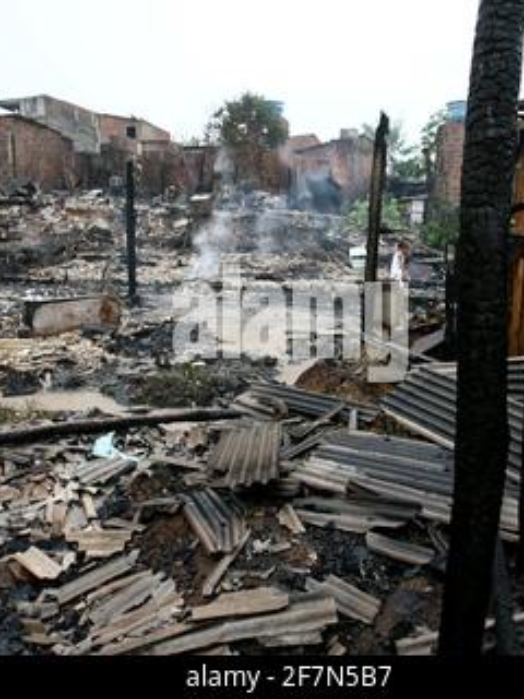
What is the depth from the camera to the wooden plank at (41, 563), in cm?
423.8
